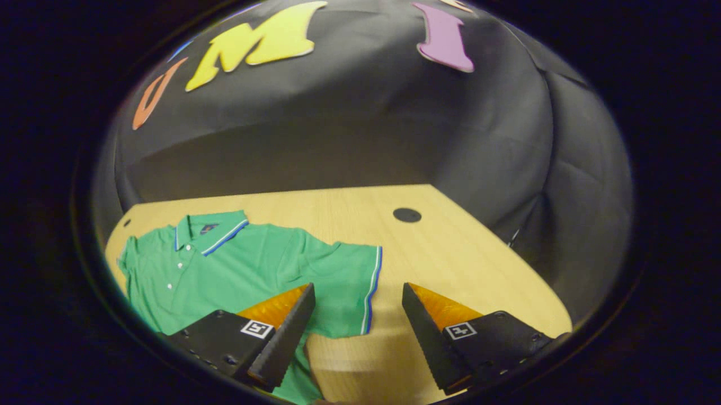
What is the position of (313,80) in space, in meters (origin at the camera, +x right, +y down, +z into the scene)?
(-0.090, -0.267, 0.245)

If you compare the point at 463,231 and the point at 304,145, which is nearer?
the point at 463,231

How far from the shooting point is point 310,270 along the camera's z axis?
0.647 feet

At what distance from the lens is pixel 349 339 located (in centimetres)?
12.2

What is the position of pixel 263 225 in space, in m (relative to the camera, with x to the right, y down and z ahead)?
(-0.166, 0.035, 0.271)

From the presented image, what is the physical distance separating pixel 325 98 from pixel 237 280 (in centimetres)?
35.8

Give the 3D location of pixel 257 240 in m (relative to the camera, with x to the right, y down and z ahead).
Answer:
(-0.157, 0.056, 0.234)

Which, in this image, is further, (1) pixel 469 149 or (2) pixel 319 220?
(1) pixel 469 149

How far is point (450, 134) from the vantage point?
14.16 inches

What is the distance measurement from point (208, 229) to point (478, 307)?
0.429 m

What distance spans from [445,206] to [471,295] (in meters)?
0.247

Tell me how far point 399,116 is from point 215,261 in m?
0.434

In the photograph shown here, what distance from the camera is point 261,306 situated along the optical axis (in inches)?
3.57

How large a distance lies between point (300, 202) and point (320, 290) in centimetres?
23.6

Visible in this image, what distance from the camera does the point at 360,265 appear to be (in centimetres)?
21.0

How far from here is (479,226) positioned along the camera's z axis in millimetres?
295

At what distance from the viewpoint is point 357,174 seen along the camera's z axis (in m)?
0.407

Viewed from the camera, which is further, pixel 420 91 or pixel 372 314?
pixel 420 91

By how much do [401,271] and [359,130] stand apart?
0.987 ft

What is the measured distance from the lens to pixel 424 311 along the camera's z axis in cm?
9.3

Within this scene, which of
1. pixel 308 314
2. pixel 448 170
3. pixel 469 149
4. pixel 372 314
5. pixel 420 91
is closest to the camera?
pixel 308 314

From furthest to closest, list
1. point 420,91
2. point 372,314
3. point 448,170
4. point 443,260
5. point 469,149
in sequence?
point 448,170
point 469,149
point 420,91
point 443,260
point 372,314

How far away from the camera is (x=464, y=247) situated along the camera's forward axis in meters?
0.246
